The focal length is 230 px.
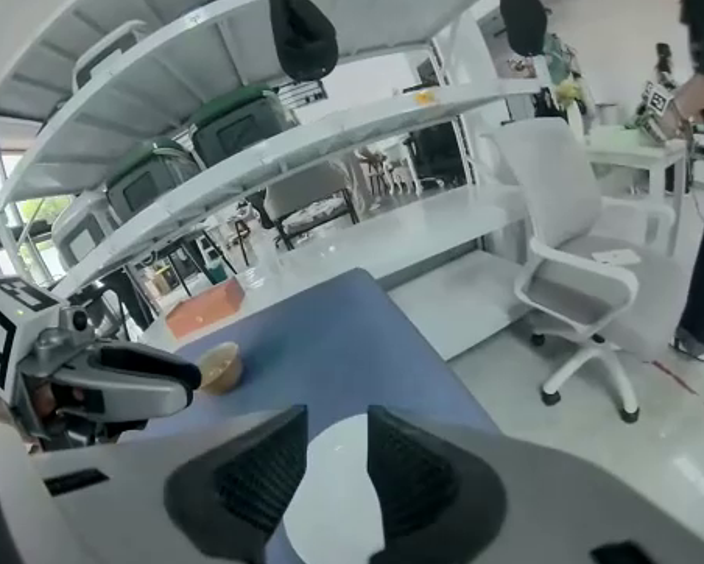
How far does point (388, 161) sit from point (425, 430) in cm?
413.7

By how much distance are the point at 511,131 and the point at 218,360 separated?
0.957m

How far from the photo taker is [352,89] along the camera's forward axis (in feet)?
9.855

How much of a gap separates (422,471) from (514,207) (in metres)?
0.927

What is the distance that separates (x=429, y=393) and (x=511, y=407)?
2.509ft

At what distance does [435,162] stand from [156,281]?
537.5cm

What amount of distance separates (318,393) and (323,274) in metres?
0.450

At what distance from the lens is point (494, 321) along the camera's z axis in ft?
2.957

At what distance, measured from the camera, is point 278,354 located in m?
0.410

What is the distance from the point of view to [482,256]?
1.379 meters

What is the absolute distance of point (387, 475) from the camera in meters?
0.089

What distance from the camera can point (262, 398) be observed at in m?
0.322

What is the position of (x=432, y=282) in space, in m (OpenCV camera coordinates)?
(0.460, 0.003, 1.316)

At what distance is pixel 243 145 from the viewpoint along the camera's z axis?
0.595 meters

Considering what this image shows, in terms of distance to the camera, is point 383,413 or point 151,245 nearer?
point 383,413

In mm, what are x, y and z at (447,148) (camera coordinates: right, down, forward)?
(802, -1111, 1760)

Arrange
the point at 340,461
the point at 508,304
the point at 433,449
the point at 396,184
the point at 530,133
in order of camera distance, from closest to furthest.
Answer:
the point at 433,449
the point at 340,461
the point at 530,133
the point at 508,304
the point at 396,184

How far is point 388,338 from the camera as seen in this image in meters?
0.343

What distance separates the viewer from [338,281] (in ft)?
1.944

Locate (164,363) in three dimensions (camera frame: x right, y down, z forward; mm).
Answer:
(-166, 72, 166)

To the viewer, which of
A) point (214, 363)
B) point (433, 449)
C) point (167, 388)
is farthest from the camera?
point (214, 363)

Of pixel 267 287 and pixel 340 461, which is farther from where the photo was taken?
pixel 267 287

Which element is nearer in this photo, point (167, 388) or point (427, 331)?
point (167, 388)
